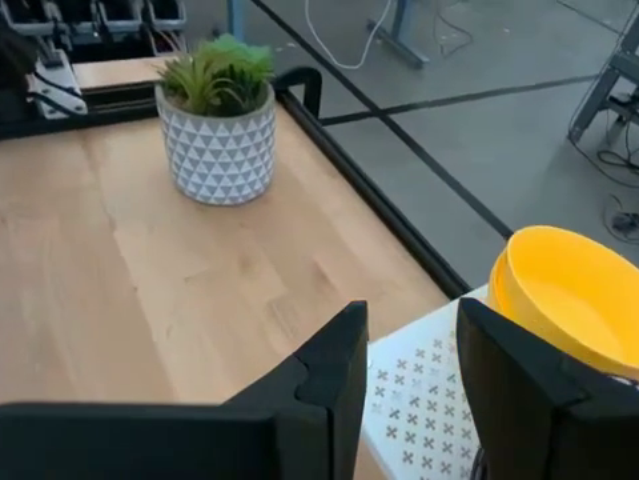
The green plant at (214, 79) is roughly 12 cm across.
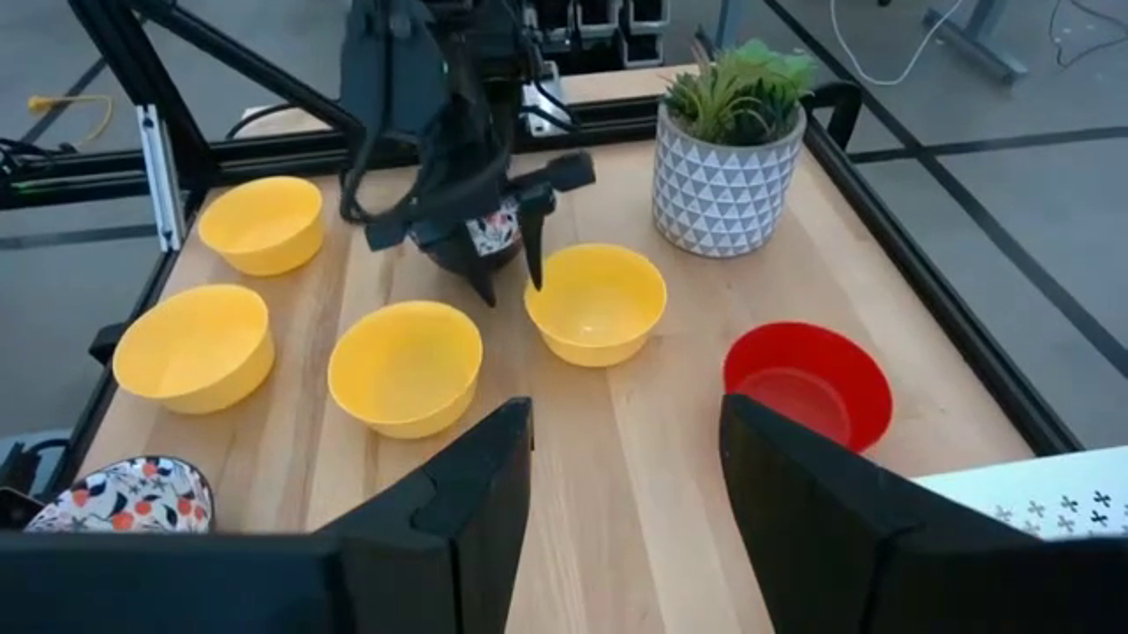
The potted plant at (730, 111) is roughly 12 cm across.
